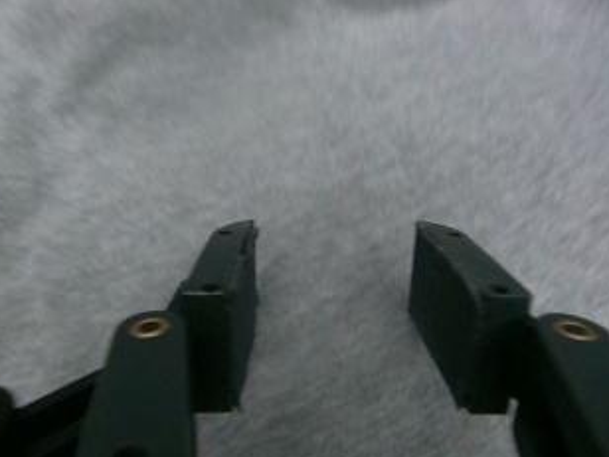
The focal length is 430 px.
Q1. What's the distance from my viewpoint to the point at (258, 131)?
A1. 13.7 cm

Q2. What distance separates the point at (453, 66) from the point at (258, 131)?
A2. 7.3 cm

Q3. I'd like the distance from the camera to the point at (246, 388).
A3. 8.9 cm

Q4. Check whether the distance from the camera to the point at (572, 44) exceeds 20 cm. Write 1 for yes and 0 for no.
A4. 0

